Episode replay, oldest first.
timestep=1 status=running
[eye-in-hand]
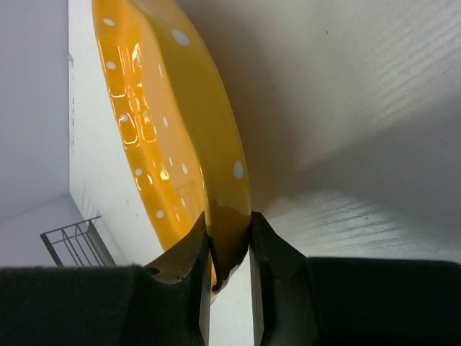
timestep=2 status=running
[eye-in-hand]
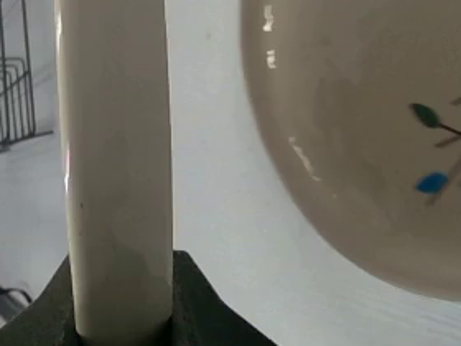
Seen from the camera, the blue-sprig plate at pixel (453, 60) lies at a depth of 23 centimetres.
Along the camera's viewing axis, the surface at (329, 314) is 31 centimetres out.
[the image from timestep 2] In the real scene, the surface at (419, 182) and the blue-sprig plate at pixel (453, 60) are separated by 4 centimetres, point to point.
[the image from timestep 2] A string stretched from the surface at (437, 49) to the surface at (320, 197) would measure 8 centimetres.
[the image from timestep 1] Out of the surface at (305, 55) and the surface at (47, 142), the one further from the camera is the surface at (47, 142).
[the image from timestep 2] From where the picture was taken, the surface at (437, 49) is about 24 centimetres away.
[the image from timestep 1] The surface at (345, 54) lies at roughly 10 centimetres from the camera.
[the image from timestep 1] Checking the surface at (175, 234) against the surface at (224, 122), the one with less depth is the surface at (224, 122).
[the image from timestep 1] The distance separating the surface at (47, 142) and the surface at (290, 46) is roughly 55 centimetres.
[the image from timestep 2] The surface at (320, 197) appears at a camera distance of 28 centimetres.
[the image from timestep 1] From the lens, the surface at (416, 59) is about 9 centimetres away.
